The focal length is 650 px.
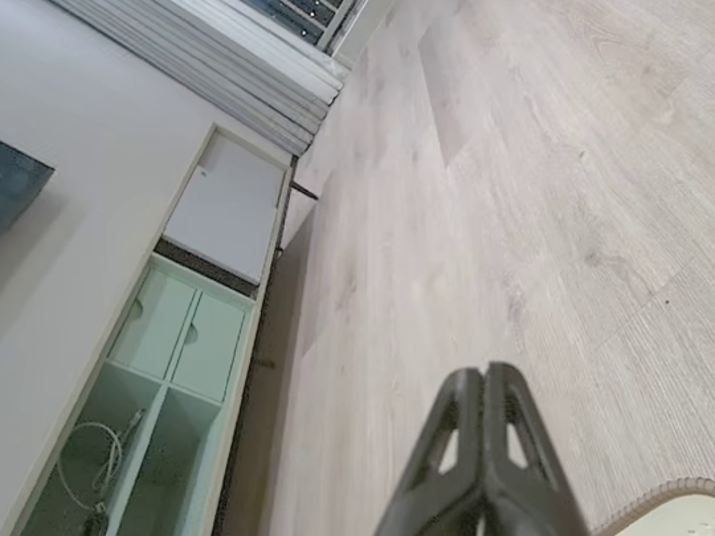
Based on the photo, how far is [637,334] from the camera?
2.548 feet

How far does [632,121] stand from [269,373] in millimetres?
1601

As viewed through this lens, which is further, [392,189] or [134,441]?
[392,189]

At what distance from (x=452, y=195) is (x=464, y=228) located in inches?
7.55

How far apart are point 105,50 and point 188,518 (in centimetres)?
292.9

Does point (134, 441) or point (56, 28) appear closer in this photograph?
point (134, 441)

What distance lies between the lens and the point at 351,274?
2011 mm

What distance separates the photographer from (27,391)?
1.977 m

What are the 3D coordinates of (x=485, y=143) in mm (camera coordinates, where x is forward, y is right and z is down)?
(1547, 304, -295)

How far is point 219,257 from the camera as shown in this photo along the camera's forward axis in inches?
86.50

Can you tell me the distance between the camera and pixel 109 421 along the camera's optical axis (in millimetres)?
1742

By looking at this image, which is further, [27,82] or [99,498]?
[27,82]

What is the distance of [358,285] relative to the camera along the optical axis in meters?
1.900

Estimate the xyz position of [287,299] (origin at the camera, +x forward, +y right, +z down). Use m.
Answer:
(2.565, -0.250, 0.124)

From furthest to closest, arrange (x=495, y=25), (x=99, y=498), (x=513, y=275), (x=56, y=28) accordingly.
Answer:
1. (x=56, y=28)
2. (x=495, y=25)
3. (x=99, y=498)
4. (x=513, y=275)

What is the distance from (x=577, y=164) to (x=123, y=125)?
105.62 inches

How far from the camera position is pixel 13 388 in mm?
1964

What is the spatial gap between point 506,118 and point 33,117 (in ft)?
7.284

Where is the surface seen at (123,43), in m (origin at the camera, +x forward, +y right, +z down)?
(3.901, -1.252, -1.230)

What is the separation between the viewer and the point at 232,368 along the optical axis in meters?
1.888

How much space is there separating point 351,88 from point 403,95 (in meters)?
1.197

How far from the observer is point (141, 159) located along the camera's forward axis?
10.418ft

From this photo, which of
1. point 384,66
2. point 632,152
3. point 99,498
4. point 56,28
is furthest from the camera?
point 56,28
